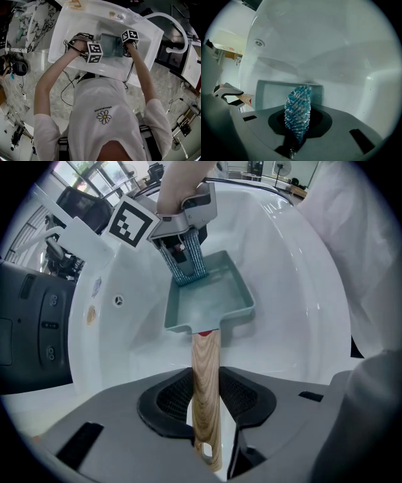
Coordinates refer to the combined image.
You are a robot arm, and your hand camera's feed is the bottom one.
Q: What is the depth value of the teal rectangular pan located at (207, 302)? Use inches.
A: approximately 8 in
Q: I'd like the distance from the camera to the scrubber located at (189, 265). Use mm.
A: approximately 175 mm
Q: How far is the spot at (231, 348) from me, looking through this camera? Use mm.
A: approximately 148 mm
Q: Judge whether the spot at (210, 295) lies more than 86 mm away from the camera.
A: yep
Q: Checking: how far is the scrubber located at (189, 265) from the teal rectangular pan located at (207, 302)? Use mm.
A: approximately 86 mm
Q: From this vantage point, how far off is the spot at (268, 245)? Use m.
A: approximately 0.19 m
